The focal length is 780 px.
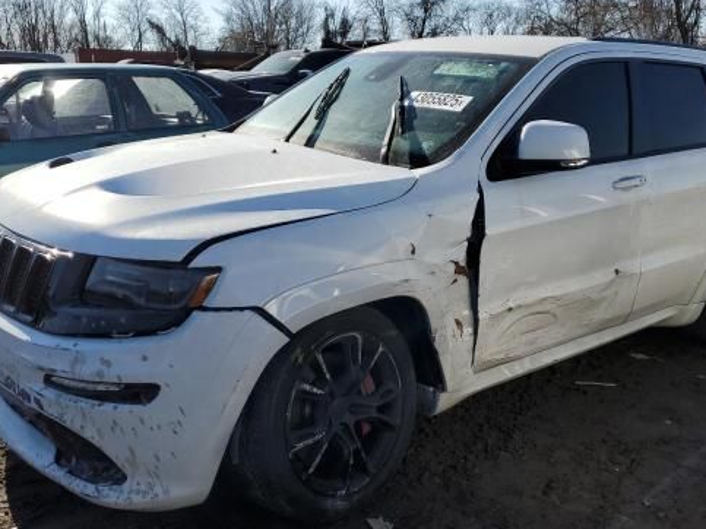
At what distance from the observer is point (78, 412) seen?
2.41m

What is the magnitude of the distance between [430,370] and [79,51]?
3699 cm

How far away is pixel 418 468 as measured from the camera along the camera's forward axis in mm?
3283

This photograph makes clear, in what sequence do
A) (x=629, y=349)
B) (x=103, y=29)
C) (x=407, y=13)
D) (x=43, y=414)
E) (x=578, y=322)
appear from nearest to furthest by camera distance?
(x=43, y=414) < (x=578, y=322) < (x=629, y=349) < (x=407, y=13) < (x=103, y=29)

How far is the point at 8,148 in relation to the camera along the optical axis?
6.11 metres

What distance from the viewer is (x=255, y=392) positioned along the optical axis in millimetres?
2519

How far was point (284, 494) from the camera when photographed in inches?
104

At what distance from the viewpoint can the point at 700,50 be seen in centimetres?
445

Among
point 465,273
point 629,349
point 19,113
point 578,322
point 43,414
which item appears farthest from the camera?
point 19,113

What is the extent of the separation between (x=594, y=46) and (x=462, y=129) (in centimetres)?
100

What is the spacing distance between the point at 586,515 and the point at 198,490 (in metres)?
1.51

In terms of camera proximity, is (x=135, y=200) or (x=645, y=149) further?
(x=645, y=149)

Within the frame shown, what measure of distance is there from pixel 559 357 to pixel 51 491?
222cm

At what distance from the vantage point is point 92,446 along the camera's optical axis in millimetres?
2483

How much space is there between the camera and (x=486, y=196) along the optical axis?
3.03 metres

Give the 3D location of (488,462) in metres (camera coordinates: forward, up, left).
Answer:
(3.34, -0.86, -0.59)

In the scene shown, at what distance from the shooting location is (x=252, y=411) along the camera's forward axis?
2533 mm

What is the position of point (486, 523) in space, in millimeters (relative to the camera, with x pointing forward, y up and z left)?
(2905, -981, -503)

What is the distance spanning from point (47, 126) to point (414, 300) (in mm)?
4532

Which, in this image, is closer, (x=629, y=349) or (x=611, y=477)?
(x=611, y=477)

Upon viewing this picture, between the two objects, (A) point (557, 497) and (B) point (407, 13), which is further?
(B) point (407, 13)

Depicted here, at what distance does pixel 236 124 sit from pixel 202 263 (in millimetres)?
2057

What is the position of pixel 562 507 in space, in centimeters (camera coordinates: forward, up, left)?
(302, -96, -82)
